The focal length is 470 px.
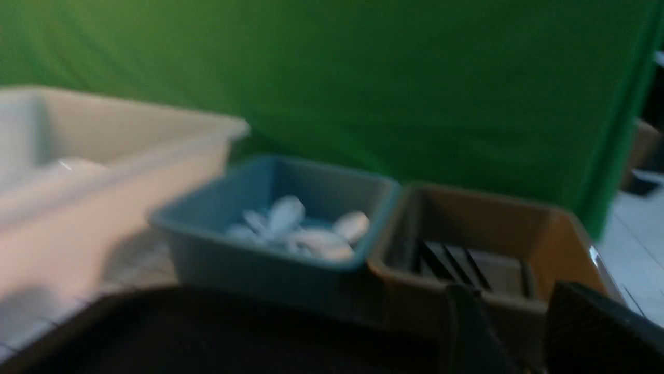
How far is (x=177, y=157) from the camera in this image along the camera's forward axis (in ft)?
1.708

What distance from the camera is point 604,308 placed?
0.096 metres

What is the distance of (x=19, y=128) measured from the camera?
0.740 meters

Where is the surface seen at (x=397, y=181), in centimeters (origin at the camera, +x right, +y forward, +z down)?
(8.3, 69.4, -2.1)

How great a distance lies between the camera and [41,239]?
38.0 centimetres

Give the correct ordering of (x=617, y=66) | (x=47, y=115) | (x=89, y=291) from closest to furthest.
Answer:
(x=89, y=291) < (x=617, y=66) < (x=47, y=115)

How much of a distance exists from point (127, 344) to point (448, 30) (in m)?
0.512

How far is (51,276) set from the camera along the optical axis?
16.26 inches

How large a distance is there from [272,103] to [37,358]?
0.457m

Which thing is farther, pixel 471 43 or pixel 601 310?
pixel 471 43

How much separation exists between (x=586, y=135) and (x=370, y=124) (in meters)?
0.282

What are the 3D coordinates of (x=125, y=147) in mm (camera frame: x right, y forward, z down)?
(-346, 759, -78)

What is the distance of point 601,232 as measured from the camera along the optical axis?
0.647 metres

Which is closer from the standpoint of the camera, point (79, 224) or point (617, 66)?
point (79, 224)

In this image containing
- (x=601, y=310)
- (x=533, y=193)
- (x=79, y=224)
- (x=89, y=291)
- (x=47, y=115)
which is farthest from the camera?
(x=47, y=115)

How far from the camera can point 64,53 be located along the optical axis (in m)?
0.788

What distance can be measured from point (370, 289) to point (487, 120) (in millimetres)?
298

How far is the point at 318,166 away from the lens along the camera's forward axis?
2.330 ft

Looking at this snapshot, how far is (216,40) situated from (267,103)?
120mm

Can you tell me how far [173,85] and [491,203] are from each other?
1.697 feet

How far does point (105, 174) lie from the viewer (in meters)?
0.426

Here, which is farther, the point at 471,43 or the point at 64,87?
the point at 64,87

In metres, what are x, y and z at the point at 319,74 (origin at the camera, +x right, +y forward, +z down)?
(-0.031, 0.677, -0.174)
